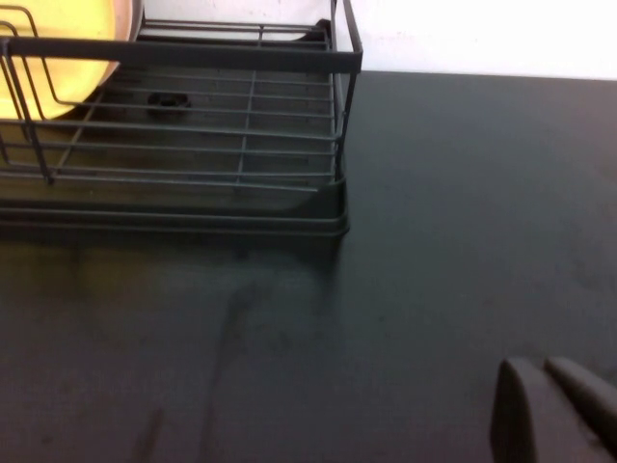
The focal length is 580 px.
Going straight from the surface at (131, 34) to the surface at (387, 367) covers 369 mm.
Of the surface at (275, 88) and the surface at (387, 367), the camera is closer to the surface at (387, 367).
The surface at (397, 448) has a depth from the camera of 305 mm.
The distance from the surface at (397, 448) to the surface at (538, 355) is 111 mm.
